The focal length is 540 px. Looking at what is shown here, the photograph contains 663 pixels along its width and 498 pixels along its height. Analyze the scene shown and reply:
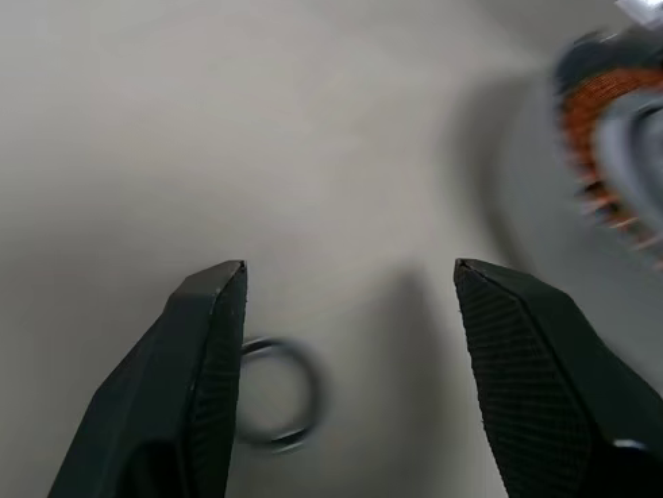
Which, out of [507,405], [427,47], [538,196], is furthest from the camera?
[427,47]

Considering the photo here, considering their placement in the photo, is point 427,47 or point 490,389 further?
point 427,47

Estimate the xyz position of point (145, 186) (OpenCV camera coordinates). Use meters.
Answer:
(-0.040, -0.013, 0.111)

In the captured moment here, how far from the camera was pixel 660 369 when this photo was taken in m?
0.110

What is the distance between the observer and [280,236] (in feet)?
0.370

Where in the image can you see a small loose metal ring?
(273, 392)

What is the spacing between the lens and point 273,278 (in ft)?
0.353

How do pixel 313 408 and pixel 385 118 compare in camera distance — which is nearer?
pixel 313 408

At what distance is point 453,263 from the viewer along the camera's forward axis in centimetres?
11.9

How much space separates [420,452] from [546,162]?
62mm

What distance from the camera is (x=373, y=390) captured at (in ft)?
0.330

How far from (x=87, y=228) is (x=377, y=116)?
7.5 cm

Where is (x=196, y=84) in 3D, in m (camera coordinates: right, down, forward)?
(-0.034, -0.041, 0.129)

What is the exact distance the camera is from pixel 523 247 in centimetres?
12.0

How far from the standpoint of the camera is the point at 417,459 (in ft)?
0.310

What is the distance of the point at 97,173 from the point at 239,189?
3.1cm

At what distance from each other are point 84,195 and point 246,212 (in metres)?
0.034

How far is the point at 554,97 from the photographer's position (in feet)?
0.379
